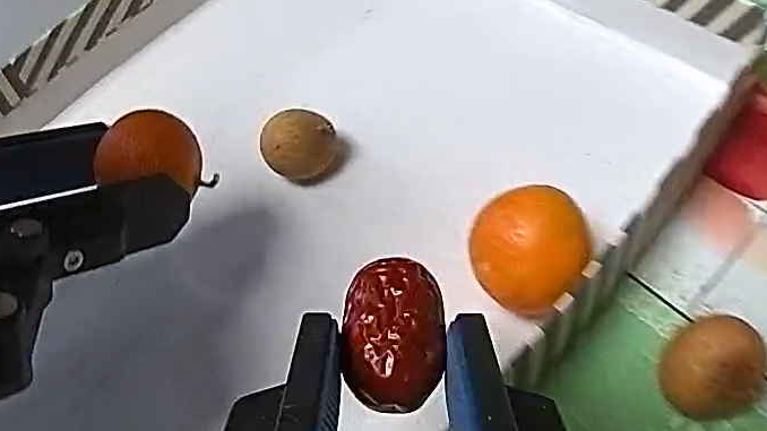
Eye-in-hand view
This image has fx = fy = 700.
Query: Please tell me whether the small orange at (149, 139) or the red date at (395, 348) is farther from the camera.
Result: small orange
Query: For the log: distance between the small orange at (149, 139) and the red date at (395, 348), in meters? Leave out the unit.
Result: 0.101
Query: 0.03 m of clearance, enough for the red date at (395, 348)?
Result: Yes
